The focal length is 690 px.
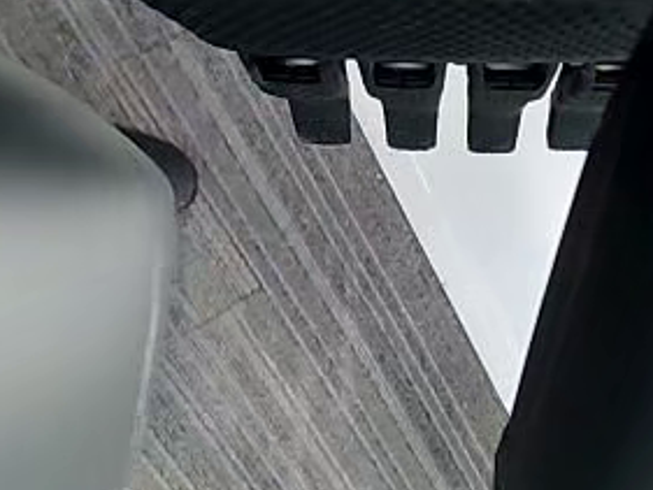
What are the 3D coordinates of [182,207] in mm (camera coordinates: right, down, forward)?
(-115, -30, 610)

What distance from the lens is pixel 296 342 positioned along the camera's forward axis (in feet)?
2.122

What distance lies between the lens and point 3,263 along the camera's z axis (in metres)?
0.169

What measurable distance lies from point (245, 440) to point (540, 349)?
2.037 feet

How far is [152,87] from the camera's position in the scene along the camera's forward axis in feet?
1.962

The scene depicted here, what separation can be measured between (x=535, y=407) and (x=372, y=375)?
2.051 ft

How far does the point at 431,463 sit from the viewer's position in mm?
694

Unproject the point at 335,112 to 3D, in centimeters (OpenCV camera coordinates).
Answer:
(0.2, -2.7, 14.4)

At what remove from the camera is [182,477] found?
0.636 m

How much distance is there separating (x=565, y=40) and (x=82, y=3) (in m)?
0.573

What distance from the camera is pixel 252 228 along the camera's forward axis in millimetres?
627

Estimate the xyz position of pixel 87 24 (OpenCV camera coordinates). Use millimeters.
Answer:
(-178, -168, 582)

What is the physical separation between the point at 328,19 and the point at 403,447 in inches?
25.77

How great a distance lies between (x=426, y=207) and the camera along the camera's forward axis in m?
0.598

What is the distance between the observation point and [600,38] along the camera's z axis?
0.226 ft

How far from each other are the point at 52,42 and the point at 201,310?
0.235 m

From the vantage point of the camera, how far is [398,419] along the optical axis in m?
0.680
